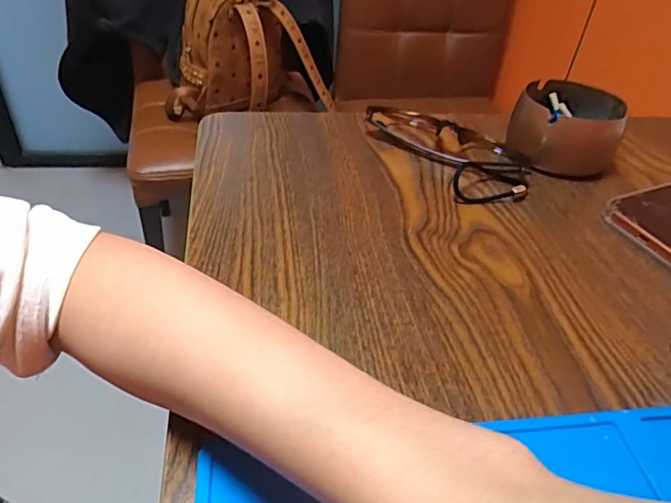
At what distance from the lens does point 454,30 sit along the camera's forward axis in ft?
4.031

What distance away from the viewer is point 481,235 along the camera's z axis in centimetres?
35.1

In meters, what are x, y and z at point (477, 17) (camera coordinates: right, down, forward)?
(0.328, -0.541, 1.195)

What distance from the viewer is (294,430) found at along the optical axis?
0.493 feet

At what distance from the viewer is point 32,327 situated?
0.229 m

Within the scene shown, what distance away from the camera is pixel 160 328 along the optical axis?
0.638 feet

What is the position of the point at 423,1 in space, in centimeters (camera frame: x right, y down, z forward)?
(20.1, -57.3, 118.5)

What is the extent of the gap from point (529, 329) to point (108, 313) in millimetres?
215

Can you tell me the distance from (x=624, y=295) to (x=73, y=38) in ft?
4.559

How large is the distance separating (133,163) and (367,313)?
979 mm

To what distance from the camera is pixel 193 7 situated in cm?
102.4

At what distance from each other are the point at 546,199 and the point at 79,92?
53.96 inches

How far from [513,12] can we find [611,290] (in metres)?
1.088

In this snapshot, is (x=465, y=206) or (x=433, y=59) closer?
(x=465, y=206)

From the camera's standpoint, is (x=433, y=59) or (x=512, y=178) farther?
(x=433, y=59)

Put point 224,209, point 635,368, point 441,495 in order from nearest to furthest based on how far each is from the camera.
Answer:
point 441,495
point 635,368
point 224,209

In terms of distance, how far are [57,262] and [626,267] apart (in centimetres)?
33.2

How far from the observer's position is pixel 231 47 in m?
1.049

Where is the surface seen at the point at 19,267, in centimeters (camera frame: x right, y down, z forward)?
(-13.6, 0.7, 22.2)

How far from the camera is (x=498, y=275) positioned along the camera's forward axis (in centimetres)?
32.1

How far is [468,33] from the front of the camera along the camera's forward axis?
123.7 cm

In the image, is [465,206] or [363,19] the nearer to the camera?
[465,206]

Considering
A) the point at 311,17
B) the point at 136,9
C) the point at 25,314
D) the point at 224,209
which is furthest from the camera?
the point at 311,17
